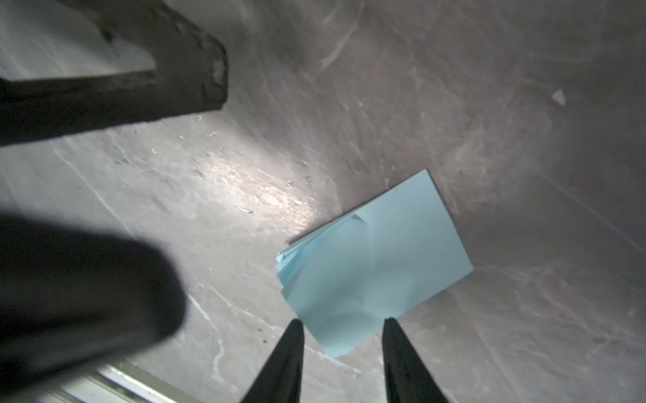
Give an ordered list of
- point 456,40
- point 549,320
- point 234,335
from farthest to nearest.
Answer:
point 234,335 → point 549,320 → point 456,40

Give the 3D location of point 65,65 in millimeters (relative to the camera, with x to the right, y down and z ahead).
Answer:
(-116, -57, 112)

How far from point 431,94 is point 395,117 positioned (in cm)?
1.6

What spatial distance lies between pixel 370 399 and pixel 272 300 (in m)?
0.078

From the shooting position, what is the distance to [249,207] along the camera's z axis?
4.58 inches

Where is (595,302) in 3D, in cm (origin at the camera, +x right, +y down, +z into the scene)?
(12.4, 4.3, 10.3)

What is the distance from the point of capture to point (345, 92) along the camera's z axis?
0.097m

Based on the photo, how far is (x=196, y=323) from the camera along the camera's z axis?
14.0 cm

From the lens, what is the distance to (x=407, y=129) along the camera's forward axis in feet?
0.316

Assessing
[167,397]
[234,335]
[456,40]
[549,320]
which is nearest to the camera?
[456,40]

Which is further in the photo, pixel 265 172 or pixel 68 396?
pixel 68 396

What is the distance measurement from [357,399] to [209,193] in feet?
0.439

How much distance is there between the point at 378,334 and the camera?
124mm

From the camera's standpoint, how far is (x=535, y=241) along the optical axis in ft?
0.328

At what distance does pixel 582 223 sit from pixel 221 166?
0.159m

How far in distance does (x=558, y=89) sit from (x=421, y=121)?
0.050 meters

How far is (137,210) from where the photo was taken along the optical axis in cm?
12.6

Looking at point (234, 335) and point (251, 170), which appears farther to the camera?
point (234, 335)

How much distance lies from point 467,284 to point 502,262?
0.057 feet

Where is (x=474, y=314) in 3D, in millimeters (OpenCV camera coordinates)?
(74, 51, 113)

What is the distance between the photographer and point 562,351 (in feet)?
0.364

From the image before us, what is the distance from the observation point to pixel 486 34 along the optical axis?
8.4cm

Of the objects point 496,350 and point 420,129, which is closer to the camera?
point 420,129
